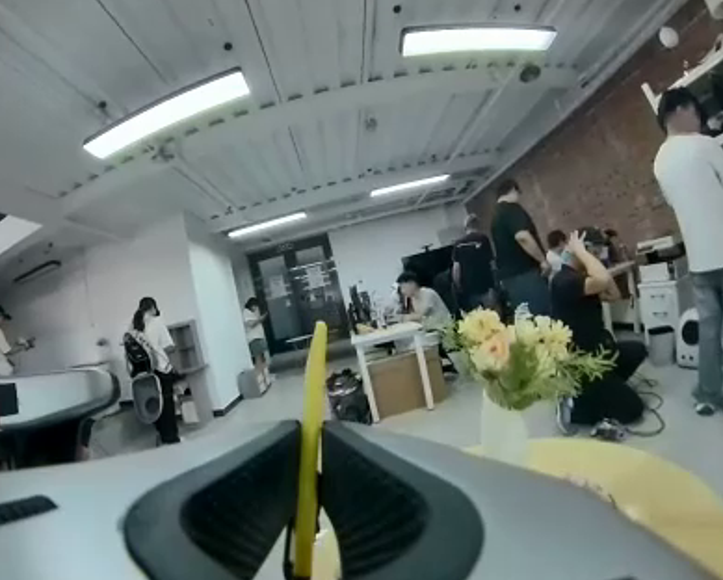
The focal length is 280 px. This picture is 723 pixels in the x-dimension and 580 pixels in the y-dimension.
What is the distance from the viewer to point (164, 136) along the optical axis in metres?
1.890

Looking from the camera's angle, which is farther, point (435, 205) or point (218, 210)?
point (435, 205)

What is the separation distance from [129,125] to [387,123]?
2603 mm

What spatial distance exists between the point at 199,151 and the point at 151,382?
88.70 inches

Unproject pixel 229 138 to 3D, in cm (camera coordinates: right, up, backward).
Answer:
(-113.1, 136.1, -208.7)

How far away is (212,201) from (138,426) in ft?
10.567

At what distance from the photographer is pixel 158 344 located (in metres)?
2.358

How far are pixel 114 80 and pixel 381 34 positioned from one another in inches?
77.08

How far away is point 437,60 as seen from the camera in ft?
6.744

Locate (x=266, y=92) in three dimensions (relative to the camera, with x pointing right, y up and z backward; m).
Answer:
(-0.724, 1.641, -1.894)

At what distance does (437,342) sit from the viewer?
2.764 meters

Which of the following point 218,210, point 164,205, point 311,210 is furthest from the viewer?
point 311,210

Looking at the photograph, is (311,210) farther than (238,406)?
Yes

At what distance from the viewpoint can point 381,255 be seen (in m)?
4.925

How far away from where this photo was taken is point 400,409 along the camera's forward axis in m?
2.419

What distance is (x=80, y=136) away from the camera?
1372 millimetres

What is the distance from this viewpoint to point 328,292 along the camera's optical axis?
4817 millimetres

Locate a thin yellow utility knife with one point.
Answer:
(309, 430)
